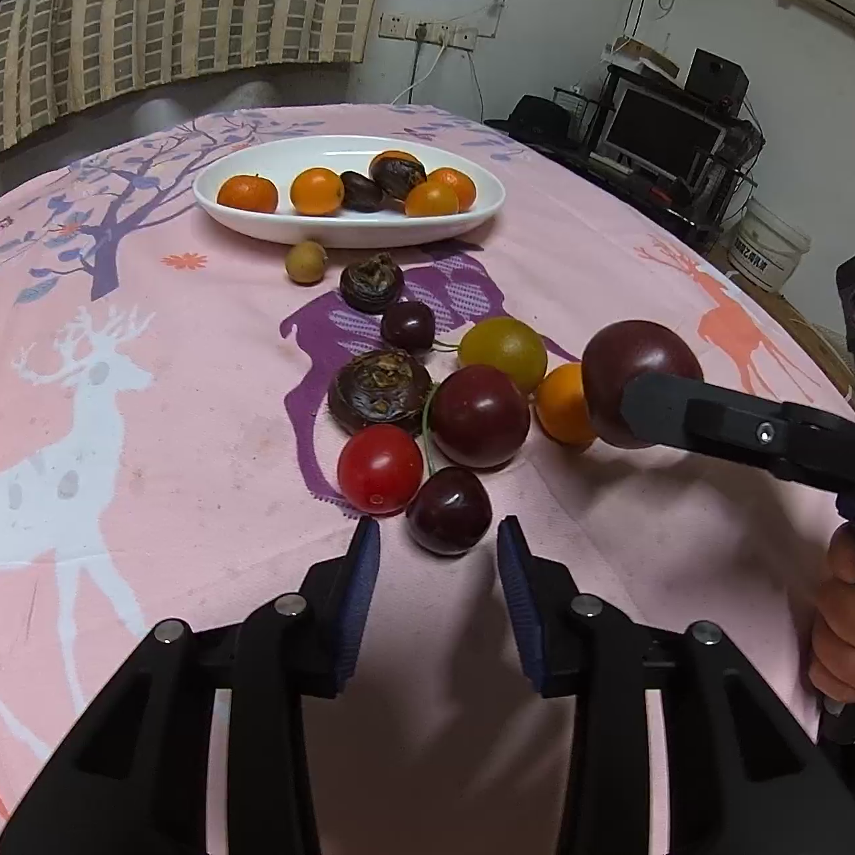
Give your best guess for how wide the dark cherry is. Approximately 2.7 centimetres.
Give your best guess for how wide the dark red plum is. Approximately 3.7 centimetres.
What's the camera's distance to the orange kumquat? It's about 16.2 centimetres away.
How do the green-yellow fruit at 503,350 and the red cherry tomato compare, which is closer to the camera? The red cherry tomato, by the look of it.
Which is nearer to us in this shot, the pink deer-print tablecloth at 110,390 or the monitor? The pink deer-print tablecloth is in front.
